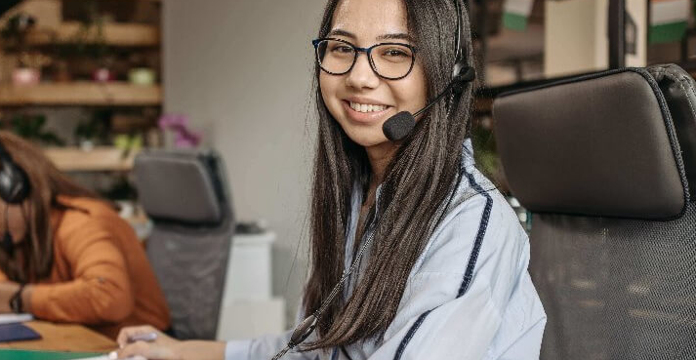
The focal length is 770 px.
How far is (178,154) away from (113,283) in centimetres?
41

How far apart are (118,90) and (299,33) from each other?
5.25 ft

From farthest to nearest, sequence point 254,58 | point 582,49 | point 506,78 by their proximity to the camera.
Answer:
1. point 506,78
2. point 254,58
3. point 582,49

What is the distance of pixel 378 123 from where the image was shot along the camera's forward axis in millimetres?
1016

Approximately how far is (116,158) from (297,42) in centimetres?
161

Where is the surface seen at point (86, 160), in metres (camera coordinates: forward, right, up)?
(4.32, -1.48, 0.11)

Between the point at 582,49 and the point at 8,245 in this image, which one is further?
the point at 582,49

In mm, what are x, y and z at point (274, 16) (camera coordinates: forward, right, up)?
(3461, -330, 738)

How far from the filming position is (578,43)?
2435 millimetres

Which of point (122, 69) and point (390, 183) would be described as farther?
point (122, 69)

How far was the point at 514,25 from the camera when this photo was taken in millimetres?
2787

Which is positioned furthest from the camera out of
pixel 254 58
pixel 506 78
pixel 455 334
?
pixel 506 78

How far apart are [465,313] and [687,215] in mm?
332

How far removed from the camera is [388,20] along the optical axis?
0.97 m

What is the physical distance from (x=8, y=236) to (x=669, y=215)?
5.38ft

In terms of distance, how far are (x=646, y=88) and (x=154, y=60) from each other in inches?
166

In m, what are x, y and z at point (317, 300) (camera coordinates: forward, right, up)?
(1.13, -0.04, -0.18)

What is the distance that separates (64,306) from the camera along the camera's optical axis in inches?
69.5

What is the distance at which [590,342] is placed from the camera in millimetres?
1073

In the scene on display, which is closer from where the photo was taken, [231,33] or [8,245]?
[8,245]

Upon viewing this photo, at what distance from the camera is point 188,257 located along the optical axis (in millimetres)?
2121

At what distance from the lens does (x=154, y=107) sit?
481cm

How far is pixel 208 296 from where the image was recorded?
6.81 ft
